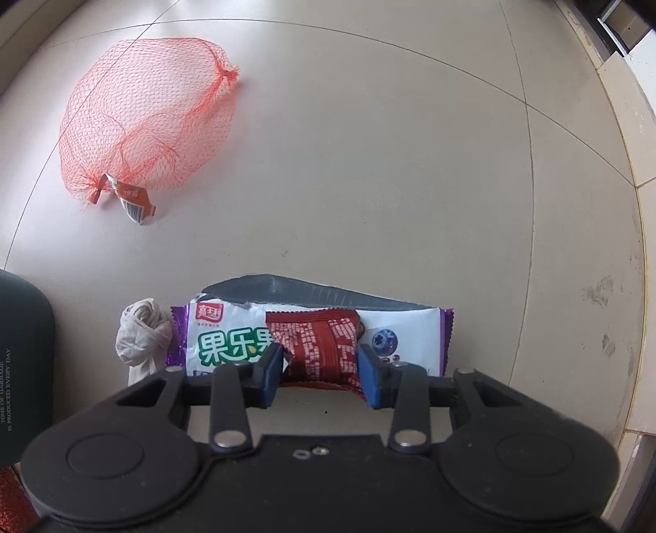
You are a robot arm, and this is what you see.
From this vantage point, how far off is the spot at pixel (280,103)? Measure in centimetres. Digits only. 27.4
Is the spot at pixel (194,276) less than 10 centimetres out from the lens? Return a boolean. False
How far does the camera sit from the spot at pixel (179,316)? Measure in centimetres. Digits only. 19.8
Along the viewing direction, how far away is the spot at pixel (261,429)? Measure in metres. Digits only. 0.221
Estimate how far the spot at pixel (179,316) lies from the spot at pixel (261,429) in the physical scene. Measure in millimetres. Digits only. 111
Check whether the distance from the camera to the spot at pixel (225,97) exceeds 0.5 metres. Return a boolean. False
